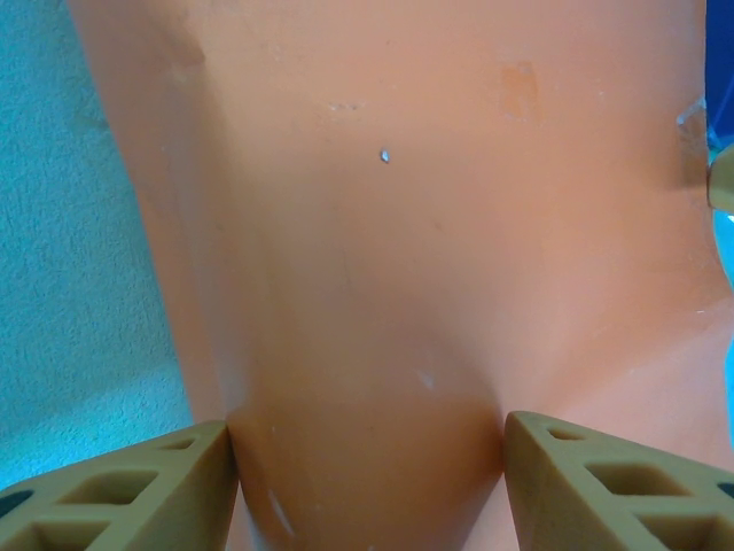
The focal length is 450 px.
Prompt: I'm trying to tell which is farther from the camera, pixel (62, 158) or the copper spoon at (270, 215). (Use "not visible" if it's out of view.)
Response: not visible

Prompt: Tell me how far into the scene the paper at (390, 230) sits, measured from the camera. Use metres. (Use "not visible" if it's out of view.)
Response: Approx. 0.08 m

Prompt: Pixel (718, 162) to pixel (188, 308), how far, in metres?
Response: Approx. 0.16 m

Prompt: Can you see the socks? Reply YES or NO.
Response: NO

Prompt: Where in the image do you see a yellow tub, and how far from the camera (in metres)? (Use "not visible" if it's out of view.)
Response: not visible

